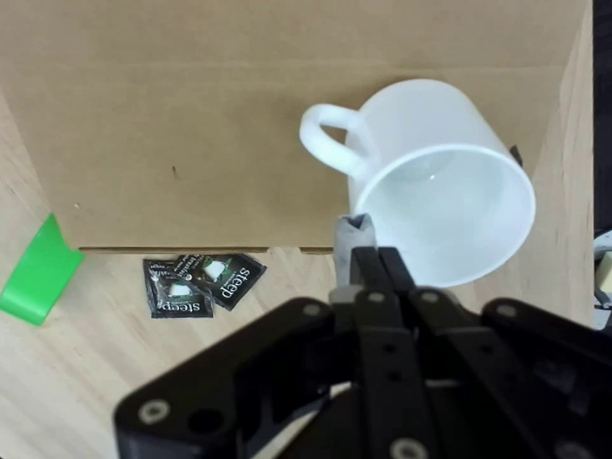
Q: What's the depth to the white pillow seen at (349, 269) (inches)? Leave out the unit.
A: White pillow not found.
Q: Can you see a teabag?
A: Yes.
